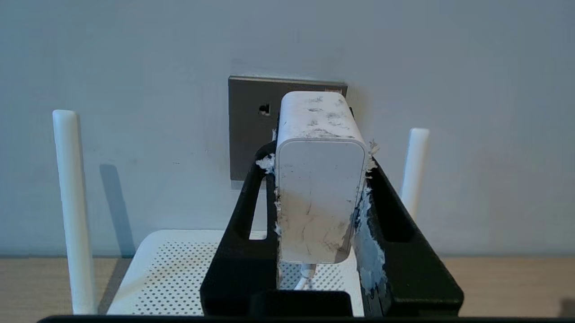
Which one is closer to the lens, the surface at (481, 176) or the surface at (424, 295), in this image?
Answer: surface at (424, 295)
What's the distance from my viewpoint to the surface at (102, 148), in centimeters? Digits only.
Answer: 23.0
Let me know the depth of the surface at (278, 54). Measure in centimeters. Digits only.
Answer: 20.0
What's the depth of the surface at (186, 279) in this frame, in centimeters? Digits only.
Answer: 23.3
